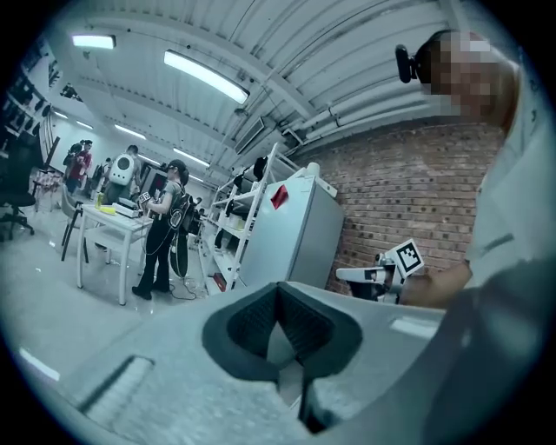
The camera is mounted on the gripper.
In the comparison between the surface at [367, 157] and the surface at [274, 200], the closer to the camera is the surface at [274, 200].
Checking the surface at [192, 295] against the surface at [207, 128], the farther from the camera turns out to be the surface at [207, 128].
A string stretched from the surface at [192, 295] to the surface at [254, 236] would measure 134.1 cm.
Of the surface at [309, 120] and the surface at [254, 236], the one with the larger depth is the surface at [309, 120].
